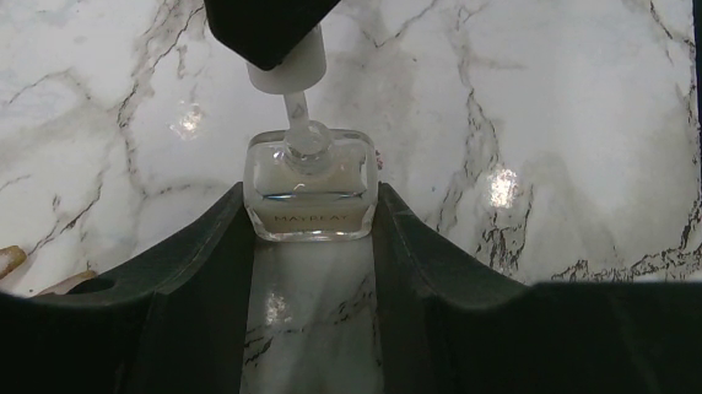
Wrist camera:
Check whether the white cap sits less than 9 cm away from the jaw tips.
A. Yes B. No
A. Yes
